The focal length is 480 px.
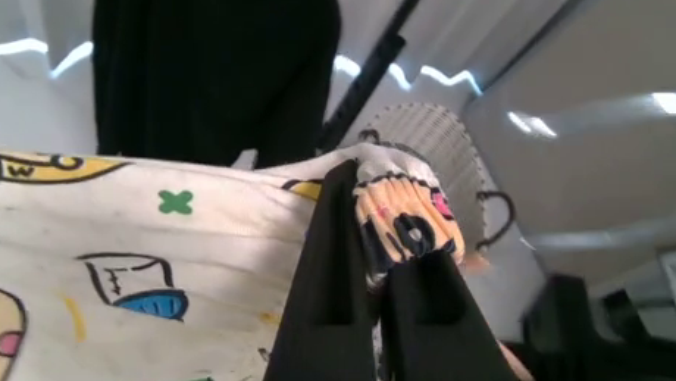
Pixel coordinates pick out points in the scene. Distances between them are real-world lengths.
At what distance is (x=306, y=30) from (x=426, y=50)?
1.467 m

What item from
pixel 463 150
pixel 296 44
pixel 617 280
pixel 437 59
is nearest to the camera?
pixel 296 44

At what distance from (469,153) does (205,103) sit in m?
0.719

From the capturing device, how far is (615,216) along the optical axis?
1462mm

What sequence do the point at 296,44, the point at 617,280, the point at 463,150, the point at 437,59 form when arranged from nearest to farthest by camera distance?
1. the point at 296,44
2. the point at 463,150
3. the point at 617,280
4. the point at 437,59

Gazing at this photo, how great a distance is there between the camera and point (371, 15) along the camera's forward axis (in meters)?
1.569

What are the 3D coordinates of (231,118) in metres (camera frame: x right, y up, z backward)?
(-0.128, 0.086, -0.569)

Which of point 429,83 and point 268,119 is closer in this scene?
point 268,119

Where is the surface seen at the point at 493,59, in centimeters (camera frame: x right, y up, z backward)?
(60.8, 51.5, -189.4)

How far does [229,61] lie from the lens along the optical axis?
51.5 cm

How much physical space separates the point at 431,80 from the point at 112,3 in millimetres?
1522

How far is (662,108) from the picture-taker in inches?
53.02

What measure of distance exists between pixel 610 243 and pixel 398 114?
2.728 feet

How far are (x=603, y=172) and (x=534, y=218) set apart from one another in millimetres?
277

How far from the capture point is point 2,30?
1210mm

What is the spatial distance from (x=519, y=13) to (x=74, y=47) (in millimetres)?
1478

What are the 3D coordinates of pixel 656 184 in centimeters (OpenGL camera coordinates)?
(89.5, 1.7, -136.6)

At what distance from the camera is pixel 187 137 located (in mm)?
652

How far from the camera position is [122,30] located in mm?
586

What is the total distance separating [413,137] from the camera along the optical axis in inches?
48.54

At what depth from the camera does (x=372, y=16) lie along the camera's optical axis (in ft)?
5.175

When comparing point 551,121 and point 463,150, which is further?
point 551,121

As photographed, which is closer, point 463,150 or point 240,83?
point 240,83
